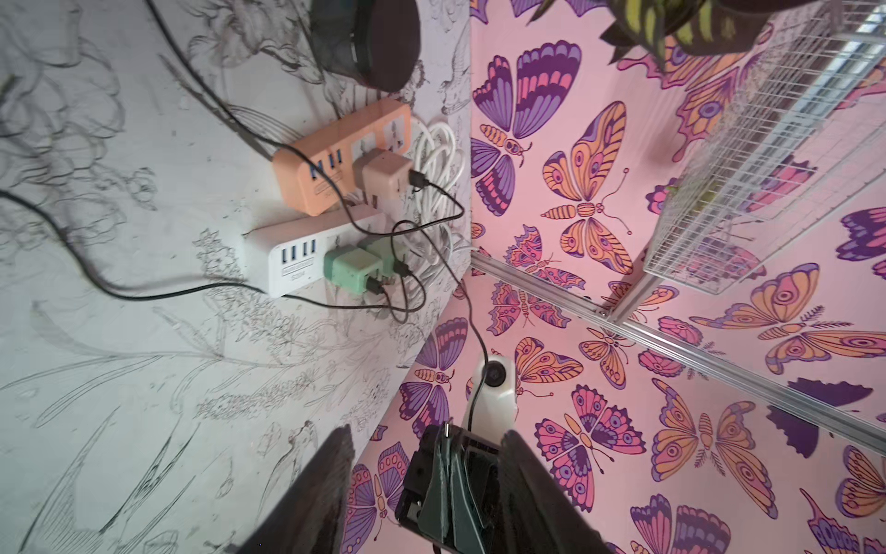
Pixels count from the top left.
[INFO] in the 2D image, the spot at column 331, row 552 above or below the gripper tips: Below.
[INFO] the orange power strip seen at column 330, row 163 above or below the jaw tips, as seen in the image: Above.
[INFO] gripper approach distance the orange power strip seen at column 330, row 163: 22 cm.
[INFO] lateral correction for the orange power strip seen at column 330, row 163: Left.
